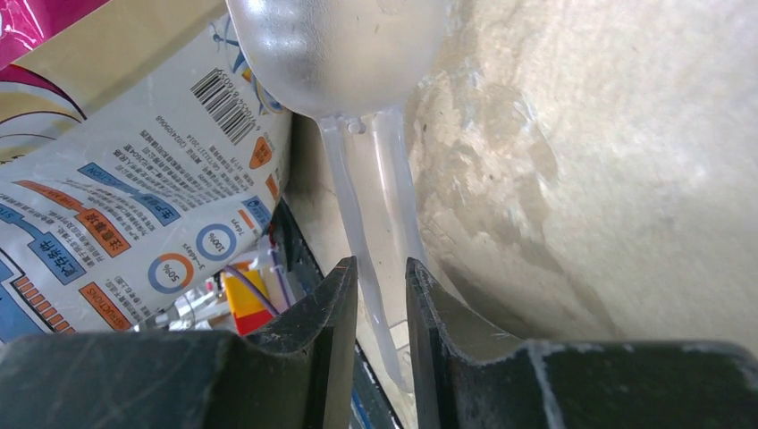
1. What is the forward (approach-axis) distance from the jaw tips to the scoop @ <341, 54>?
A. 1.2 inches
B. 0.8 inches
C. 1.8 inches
B
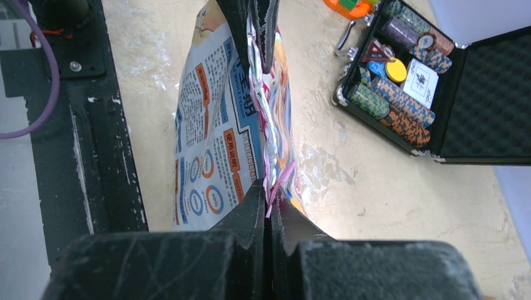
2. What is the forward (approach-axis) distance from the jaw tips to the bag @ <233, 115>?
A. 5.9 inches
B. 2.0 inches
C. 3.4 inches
B
